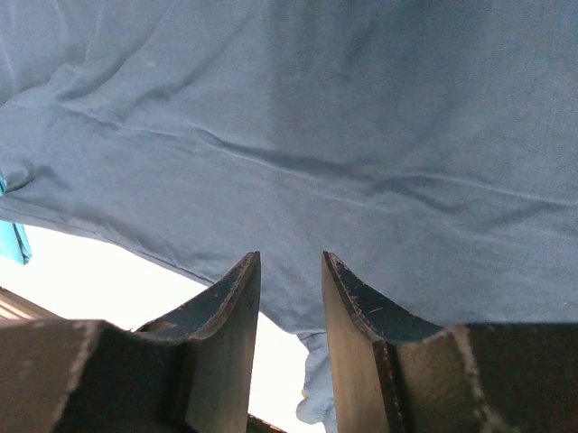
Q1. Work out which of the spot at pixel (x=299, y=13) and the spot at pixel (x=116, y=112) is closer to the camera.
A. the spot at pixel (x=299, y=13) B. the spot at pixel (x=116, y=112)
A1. A

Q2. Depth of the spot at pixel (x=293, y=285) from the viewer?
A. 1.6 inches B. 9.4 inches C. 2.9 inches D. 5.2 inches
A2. B

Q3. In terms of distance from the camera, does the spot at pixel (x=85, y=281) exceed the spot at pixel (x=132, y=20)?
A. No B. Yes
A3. B

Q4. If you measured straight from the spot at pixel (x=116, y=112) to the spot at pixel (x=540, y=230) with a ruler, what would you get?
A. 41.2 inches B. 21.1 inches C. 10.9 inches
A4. C

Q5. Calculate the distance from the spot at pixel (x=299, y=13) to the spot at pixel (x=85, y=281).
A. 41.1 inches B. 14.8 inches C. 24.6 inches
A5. B

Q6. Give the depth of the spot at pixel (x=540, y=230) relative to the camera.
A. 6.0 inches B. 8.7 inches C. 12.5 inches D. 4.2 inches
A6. A

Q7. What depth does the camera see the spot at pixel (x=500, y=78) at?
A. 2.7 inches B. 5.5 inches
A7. B

